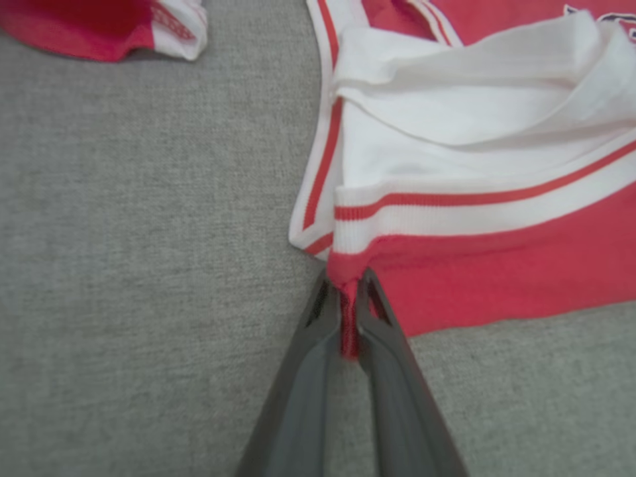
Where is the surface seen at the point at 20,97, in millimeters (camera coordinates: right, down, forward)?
(-94, -45, 110)

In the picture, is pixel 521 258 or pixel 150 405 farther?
pixel 521 258

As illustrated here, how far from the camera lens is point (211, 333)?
0.305 ft

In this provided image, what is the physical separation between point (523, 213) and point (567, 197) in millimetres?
22

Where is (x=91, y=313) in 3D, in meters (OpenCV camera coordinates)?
(-0.060, 0.020, 0.092)

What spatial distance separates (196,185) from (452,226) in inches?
3.24

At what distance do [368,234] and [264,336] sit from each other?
0.042 m

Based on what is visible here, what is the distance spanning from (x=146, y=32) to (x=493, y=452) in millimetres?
177

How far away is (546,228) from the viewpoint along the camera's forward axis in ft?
0.358

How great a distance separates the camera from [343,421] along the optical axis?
90 mm

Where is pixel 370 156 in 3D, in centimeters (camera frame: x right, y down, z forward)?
(1.7, -2.7, 10.5)

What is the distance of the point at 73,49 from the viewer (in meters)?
0.115

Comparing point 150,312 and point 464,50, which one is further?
point 464,50

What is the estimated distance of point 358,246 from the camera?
0.092 metres

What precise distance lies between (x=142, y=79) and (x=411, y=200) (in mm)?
99

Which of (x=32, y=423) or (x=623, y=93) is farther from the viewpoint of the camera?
(x=623, y=93)

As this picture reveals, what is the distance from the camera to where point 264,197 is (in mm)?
107

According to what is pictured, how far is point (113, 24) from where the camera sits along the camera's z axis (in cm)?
11.4

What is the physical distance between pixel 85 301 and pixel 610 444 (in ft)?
0.567

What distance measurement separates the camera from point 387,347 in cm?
7.1

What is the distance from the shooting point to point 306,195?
0.108 m
